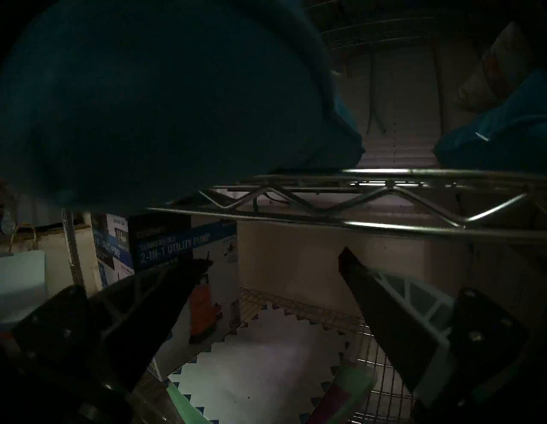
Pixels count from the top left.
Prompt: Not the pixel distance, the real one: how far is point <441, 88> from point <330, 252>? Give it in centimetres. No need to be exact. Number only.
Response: 55

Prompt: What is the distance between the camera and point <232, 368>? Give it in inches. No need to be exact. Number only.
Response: 13

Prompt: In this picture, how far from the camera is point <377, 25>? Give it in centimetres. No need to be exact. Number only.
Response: 39

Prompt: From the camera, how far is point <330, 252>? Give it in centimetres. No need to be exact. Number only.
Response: 61

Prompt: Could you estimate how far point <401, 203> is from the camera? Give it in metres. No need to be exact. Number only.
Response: 0.52

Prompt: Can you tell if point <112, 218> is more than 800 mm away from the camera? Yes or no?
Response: no

